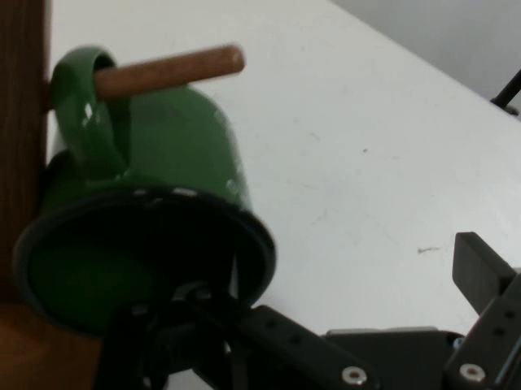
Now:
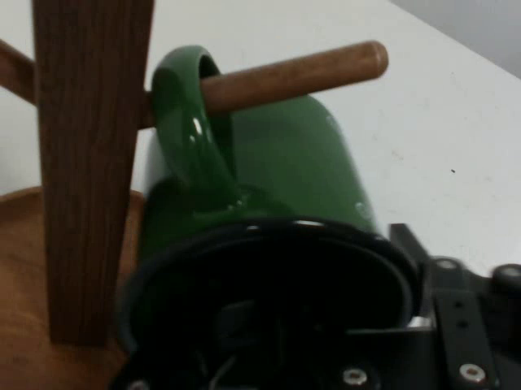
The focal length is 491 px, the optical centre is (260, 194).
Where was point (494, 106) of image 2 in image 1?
[409, 97]
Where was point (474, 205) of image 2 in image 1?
[381, 184]
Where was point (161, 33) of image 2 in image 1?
[95, 22]
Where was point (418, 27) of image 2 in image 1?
[345, 21]
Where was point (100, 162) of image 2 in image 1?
[11, 138]
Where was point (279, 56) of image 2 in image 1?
[210, 46]
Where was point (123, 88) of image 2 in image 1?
[25, 79]
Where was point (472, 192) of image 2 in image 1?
[381, 174]
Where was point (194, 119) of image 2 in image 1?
[87, 104]
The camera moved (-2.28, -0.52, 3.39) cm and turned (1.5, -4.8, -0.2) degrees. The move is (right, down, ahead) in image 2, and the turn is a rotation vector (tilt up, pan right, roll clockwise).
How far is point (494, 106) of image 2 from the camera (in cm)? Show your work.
Match in image 1: (409, 97)
Lens distortion: small
With the camera's turn undone = (409, 97) rotated by (-1.5, 4.8, 0.2) degrees = (455, 108)
Parallax in x = 455 - 494 = -39 px
Pixels from centre = 455 - 260 = 195 px
Depth = (focal length · move right - pixels from centre · move ahead) / parallax = (491 · (-2.28) - 195 · 3.39) / (-39) = (-1119.48 - 661.05) / (-39) = -1780.53 / (-39) = 45.7 cm
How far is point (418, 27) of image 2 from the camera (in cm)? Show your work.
Match in image 1: (345, 21)
Lens distortion: small
With the camera's turn undone = (345, 21) rotated by (-1.5, 4.8, 0.2) degrees = (388, 33)
Parallax in x = 388 - 418 = -30 px
Pixels from centre = 388 - 260 = 128 px
Depth = (focal length · move right - pixels from centre · move ahead) / parallax = (491 · (-2.28) - 128 · 3.39) / (-30) = (-1119.48 - 433.92) / (-30) = -1553.4 / (-30) = 51.8 cm
